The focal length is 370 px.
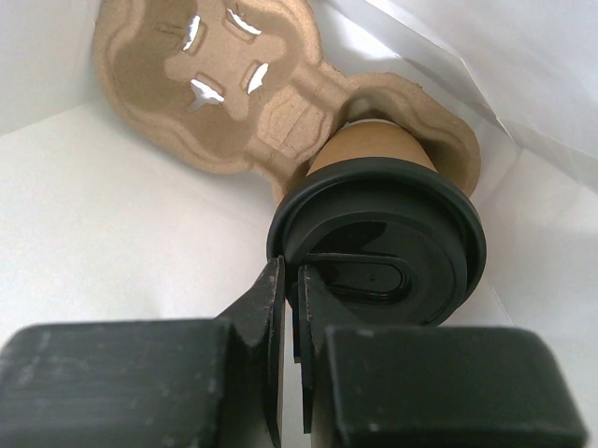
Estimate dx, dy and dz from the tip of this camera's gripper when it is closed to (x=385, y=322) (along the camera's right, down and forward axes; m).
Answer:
(0.038, 0.023, 0.001)

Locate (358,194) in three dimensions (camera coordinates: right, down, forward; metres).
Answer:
(0.019, -0.010, 0.123)

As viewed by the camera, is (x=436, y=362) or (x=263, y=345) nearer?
(x=436, y=362)

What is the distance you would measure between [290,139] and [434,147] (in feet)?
0.248

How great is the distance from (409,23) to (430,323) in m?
0.164

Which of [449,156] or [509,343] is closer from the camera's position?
[509,343]

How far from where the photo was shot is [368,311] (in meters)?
0.147

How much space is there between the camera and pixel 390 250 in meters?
0.131

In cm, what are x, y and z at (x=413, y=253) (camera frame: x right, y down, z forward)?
(4.0, 1.1, 13.1)

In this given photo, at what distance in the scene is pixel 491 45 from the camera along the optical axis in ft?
0.679

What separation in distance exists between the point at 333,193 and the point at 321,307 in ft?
0.155

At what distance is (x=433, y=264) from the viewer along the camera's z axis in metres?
0.133

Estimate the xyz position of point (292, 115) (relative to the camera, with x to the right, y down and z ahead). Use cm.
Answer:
(-0.4, -5.6, 19.0)

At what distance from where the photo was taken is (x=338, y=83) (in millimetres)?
182

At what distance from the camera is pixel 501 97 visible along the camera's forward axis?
8.77 inches

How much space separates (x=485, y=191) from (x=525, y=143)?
3.9 cm

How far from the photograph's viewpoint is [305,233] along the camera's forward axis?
12.7 cm

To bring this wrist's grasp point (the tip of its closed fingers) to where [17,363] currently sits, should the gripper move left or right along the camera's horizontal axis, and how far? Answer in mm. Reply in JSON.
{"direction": "left", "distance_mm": 22}

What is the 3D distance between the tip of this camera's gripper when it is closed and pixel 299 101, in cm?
8.9

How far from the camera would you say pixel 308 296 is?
10.1cm

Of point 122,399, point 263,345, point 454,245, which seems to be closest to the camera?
point 122,399

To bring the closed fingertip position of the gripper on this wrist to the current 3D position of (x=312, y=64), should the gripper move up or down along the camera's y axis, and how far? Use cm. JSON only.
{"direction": "up", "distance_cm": 9.6}

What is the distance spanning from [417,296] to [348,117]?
10.1 centimetres

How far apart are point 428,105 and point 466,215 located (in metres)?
0.074

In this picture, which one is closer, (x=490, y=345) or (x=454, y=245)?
(x=490, y=345)

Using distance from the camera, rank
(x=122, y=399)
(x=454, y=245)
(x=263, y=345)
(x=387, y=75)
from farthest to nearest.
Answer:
(x=387, y=75) > (x=454, y=245) > (x=263, y=345) > (x=122, y=399)

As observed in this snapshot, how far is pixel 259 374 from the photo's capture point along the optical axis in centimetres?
6.5
